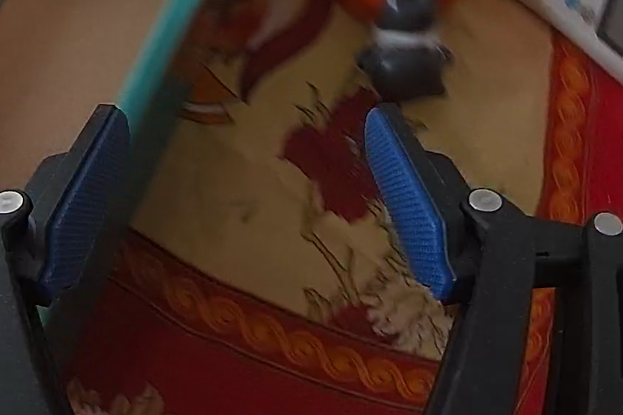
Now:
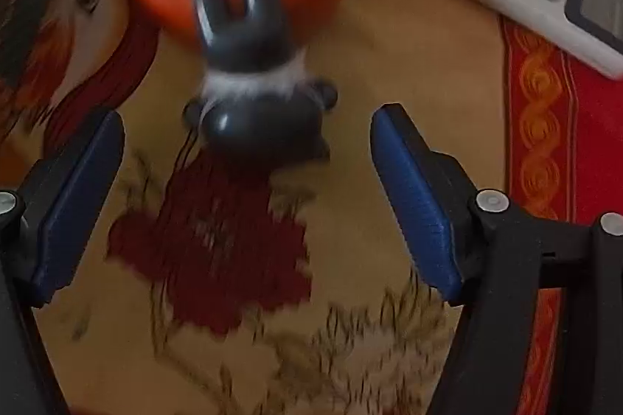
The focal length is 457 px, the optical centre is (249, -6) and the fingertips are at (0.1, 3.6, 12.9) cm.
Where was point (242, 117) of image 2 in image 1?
[403, 60]
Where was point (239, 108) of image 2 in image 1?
[401, 54]
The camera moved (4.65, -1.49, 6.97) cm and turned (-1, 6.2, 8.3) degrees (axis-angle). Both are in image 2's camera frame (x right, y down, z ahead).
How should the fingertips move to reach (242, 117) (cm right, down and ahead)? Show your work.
Same point in image 1: (403, 60)
Lens distortion: too large to triangulate
Depth by eye ≈ 11.1 cm
Right of the camera = (x - centre x) · depth / focal length = (242 - 249) · 11.1 / 457 = -0.2 cm
Down from the camera = (y - centre y) · depth / focal length = (117 - (-6)) · 11.1 / 457 = 3.0 cm
Offset = (right, down, depth) - fingertips = (-0.2, 3.0, 11.1) - (0.1, 3.6, 12.9) = (-0.3, -0.6, -1.8) cm
Between the fingers? maybe
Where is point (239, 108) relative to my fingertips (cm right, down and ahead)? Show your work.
Same point in image 1: (401, 54)
Lens distortion: too large to triangulate
Depth by eye ≈ 11.1 cm
Right of the camera = (x - centre x) · depth / focal length = (239 - 249) · 11.1 / 457 = -0.2 cm
Down from the camera = (y - centre y) · depth / focal length = (108 - (-6)) · 11.1 / 457 = 2.8 cm
Offset = (right, down, depth) - fingertips = (-0.2, 2.8, 11.1) - (0.1, 3.6, 12.9) = (-0.3, -0.8, -1.8) cm
Between the fingers? maybe
